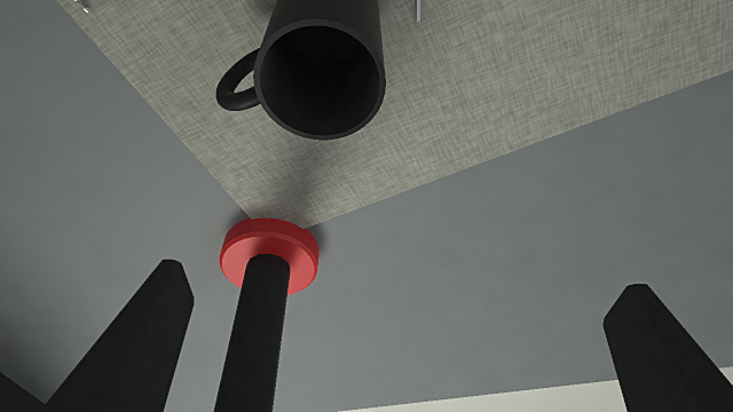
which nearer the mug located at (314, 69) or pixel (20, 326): The mug located at (314, 69).
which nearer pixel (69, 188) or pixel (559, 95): Pixel (559, 95).
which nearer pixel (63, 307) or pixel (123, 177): Pixel (123, 177).
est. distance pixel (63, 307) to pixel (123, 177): 21.2 centimetres.
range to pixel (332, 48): 32.1 centimetres.
